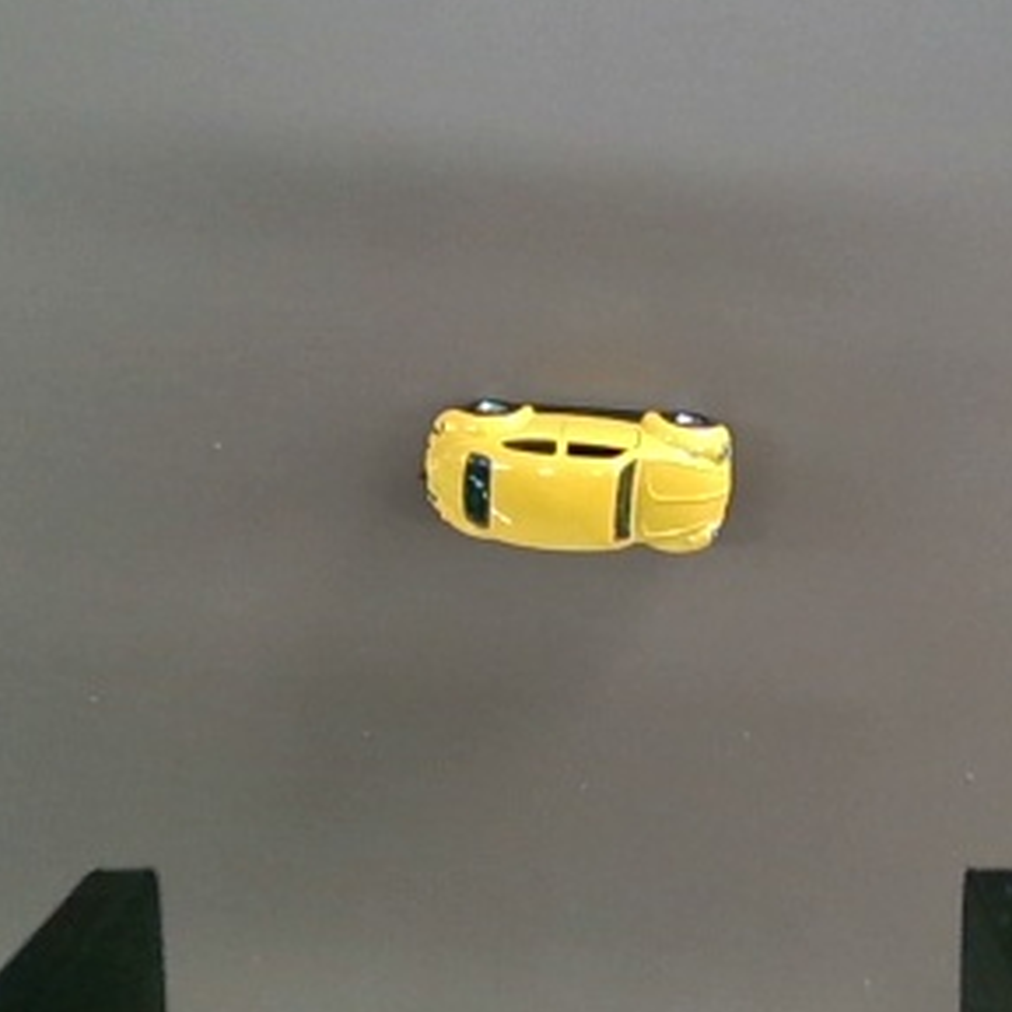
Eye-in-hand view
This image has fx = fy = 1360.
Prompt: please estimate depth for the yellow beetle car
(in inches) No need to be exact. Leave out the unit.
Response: 18

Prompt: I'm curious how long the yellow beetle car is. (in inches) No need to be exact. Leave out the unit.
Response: 4

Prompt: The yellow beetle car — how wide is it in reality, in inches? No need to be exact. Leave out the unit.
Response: 2

